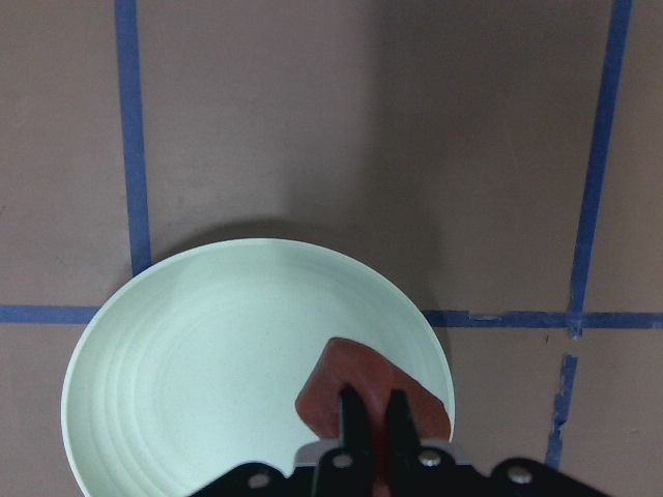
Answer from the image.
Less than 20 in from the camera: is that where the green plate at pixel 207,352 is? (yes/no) Yes.
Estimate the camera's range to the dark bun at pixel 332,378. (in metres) About 0.159 m from the camera.
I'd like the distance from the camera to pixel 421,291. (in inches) It's about 10.4 in away.
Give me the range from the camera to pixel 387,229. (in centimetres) Maybe 25.6 cm.
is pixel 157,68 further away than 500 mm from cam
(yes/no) No.
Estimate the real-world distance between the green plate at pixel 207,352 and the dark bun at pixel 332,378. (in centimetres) It's about 12.0 cm.
